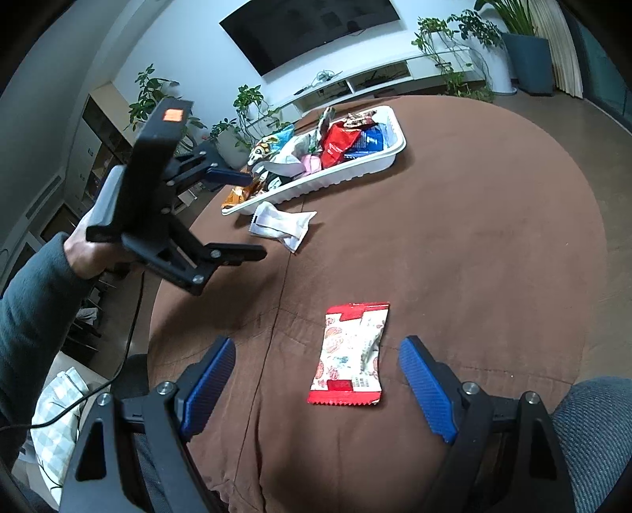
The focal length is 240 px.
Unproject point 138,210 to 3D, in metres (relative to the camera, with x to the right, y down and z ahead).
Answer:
(-0.122, -0.044, 0.129)

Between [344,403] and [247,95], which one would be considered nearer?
[344,403]

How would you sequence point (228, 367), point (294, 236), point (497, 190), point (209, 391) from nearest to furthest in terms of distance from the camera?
1. point (209, 391)
2. point (228, 367)
3. point (497, 190)
4. point (294, 236)

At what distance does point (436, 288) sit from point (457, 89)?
2.036m

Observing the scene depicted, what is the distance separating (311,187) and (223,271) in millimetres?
154

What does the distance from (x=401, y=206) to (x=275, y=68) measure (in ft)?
7.752

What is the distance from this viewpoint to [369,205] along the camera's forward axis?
0.737 ft

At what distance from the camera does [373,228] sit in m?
0.203

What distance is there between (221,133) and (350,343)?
8.100 ft

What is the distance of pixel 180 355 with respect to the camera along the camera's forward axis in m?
0.229

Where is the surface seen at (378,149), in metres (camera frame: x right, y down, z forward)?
(0.078, -0.156, 0.268)

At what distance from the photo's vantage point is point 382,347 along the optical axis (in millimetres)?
138

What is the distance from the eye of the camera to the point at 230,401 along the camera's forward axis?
16.0 cm

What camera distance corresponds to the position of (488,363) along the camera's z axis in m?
0.097

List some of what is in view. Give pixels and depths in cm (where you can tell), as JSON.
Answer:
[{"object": "round table", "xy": [474, 245], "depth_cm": 14.2}, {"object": "smaller red-and-white packet", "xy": [352, 355]}, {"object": "long white tray", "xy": [356, 168], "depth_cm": 26.0}]

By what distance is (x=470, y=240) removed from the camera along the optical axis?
0.146m

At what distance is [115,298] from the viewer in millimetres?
2655

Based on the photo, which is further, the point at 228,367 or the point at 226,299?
the point at 226,299
